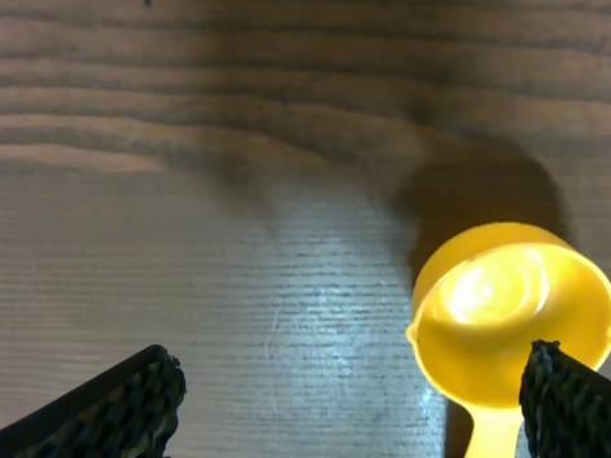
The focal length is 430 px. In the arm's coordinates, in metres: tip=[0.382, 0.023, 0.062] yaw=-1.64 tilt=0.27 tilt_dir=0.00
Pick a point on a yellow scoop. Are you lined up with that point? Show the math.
Yellow scoop: at (511, 290)
Spot straight below the gripper: (357, 278)
Error right in the image ≈ 0.057 m
Error up in the image ≈ -0.002 m
Image right, in the arm's axes = (cos(yaw), sin(yaw)) = (cos(-1.64), sin(-1.64)) = (-0.069, -0.998)
Image up, in the arm's axes = (-sin(yaw), cos(yaw)) = (0.998, -0.069)
Move = error right · image right + error up · image up = 0.057 · (-0.069, -0.998) + (-0.002) · (0.998, -0.069) = (-0.006, -0.057) m
Goal = tip + move = (0.382, 0.023) + (-0.006, -0.057) = (0.376, -0.034) m
Length of the move = √((-0.006)² + (-0.057)²) = 0.057 m
Lined up (within 0.02 m)? 0.057 ≥ 0.02, so no
